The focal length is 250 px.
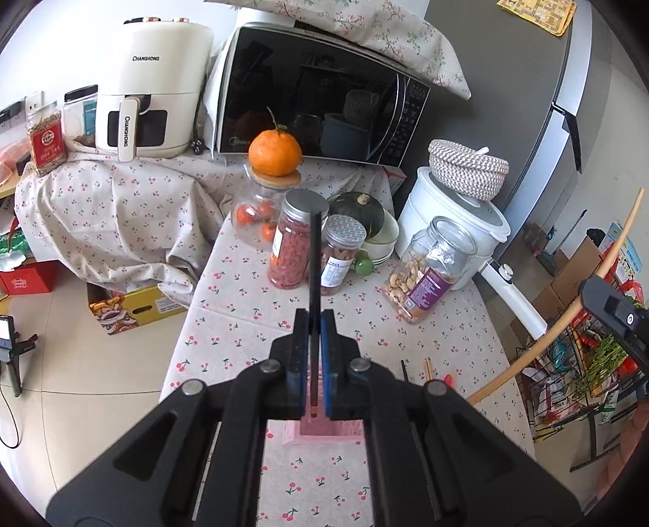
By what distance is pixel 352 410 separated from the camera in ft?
0.21

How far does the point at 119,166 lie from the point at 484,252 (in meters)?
0.71

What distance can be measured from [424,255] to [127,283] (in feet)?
2.01

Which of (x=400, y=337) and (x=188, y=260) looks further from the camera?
(x=188, y=260)

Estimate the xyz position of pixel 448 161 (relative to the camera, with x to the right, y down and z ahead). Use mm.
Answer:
(250, -173, 394)

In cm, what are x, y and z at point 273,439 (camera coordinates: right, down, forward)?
(-4.5, 20.4, 21.7)

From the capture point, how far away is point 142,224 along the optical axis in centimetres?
42.3

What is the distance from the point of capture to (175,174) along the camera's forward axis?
1.330 ft

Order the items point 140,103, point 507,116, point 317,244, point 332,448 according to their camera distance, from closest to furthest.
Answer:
1. point 317,244
2. point 332,448
3. point 140,103
4. point 507,116

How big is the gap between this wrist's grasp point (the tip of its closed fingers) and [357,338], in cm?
24.3

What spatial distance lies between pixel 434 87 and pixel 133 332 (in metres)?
1.14

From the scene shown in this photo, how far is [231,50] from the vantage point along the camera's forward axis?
28.4cm

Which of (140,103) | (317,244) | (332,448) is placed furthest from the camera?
(140,103)

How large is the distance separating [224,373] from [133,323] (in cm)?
45.1

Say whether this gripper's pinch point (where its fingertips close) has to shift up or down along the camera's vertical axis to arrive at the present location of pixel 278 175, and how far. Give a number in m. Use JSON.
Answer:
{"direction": "up", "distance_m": 0.155}

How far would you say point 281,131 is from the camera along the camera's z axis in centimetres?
34.8

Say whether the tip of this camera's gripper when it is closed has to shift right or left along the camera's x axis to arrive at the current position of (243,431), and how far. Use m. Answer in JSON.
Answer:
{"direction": "left", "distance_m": 0.017}

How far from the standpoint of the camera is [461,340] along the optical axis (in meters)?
0.39

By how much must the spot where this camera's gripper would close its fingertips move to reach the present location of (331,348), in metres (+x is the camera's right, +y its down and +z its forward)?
(0.007, 0.000, -0.044)

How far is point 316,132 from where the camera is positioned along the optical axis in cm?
46.0

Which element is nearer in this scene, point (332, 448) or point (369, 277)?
point (332, 448)

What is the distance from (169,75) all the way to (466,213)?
0.57 meters

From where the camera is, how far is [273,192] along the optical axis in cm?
37.8

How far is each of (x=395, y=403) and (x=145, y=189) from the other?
49.3cm

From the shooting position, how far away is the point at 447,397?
5.6 cm

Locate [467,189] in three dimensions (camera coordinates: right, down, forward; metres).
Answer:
(0.278, -0.117, 0.379)

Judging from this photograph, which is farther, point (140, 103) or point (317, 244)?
point (140, 103)
